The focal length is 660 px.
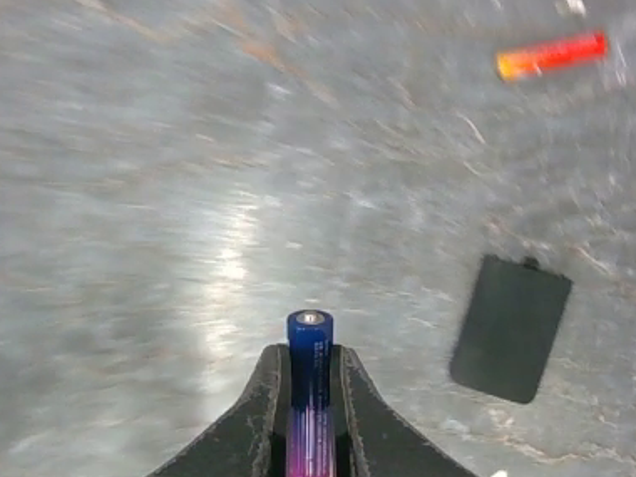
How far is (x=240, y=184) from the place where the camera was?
298 mm

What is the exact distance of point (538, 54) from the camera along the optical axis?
270 millimetres

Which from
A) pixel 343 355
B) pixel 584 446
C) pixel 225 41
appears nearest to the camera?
pixel 343 355

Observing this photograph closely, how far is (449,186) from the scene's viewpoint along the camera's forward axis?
284 mm

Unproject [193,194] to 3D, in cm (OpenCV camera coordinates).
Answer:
(-5.7, -1.9, 30.1)

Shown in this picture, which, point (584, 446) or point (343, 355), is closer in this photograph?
point (343, 355)

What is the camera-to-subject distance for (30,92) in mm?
315

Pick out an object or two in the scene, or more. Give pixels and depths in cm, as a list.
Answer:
- blue-and-purple battery (310, 399): 14.7 cm
- flat black battery cover (511, 327): 27.4 cm

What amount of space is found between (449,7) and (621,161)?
0.098m

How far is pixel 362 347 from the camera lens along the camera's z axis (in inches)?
11.32

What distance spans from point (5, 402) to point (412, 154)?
0.227m

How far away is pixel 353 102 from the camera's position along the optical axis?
0.291 meters

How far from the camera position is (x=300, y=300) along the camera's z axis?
293 mm

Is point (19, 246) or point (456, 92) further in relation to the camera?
point (19, 246)

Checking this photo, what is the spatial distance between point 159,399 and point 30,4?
7.73 inches

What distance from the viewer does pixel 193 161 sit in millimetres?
302

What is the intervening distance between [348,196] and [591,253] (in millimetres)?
106

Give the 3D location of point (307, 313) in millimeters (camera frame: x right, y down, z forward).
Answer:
(-2, 17, 148)
